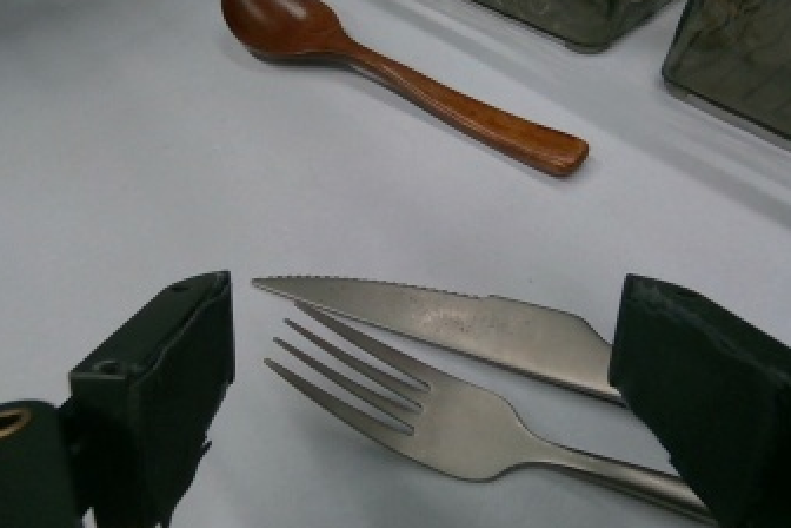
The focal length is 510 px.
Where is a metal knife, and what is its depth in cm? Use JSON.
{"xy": [533, 338], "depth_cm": 13.5}
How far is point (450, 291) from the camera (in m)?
0.148
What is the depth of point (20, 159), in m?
0.215
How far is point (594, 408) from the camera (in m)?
0.122
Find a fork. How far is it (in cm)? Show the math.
Location: (464, 434)
Endpoints: (472, 480), (508, 403)
Span in pixels = sqrt((508 - 472)**2 + (480 - 403)**2) = 85 px
True span ~ 2.0 cm
Depth = focal length * true span / span in pixels = 510 * 2.0 / 85 = 12.0 cm
